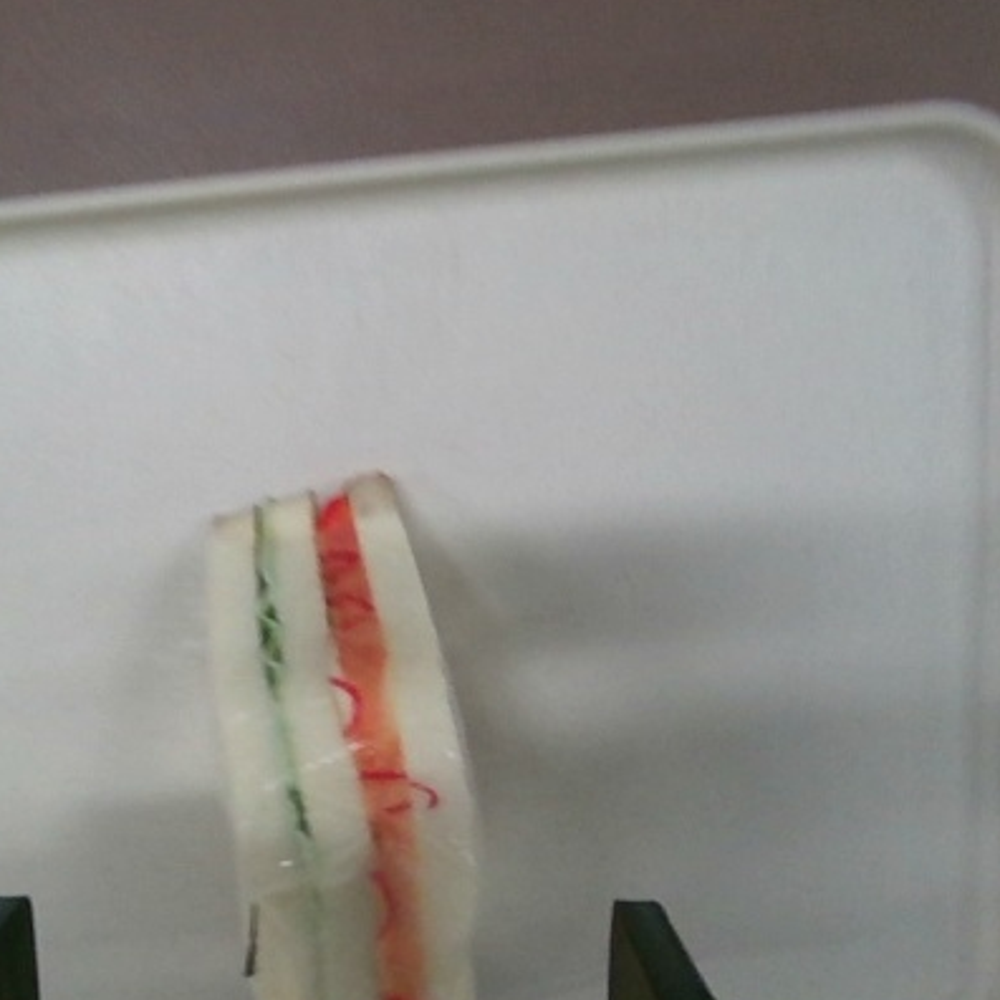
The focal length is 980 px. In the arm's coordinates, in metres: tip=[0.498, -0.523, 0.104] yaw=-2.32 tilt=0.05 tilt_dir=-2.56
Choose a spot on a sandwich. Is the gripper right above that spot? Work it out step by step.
Sandwich: at (347, 844)
Where the gripper would land: (334, 835)
Error right in the picture: about 0.003 m
Error up in the picture: about -0.002 m
Picture right, in the arm's axes = (cos(yaw), sin(yaw)) = (cos(-2.32), sin(-2.32)) = (-0.681, -0.732)
Picture up, in the arm's axes = (-sin(yaw), cos(yaw)) = (0.732, -0.681)
Move = error right * picture right + error up * picture up = 0.003 * (-0.681, -0.732) + (-0.002) * (0.732, -0.681) = (-0.004, -0.001) m
New position = tip + move = (0.498, -0.523) + (-0.004, -0.001) = (0.494, -0.524) m
Distance to move = sqrt((-0.004)^2 + (-0.001)^2) = 0.004 m
Lined up (within 0.02 m)? 0.004 < 0.02, so yes
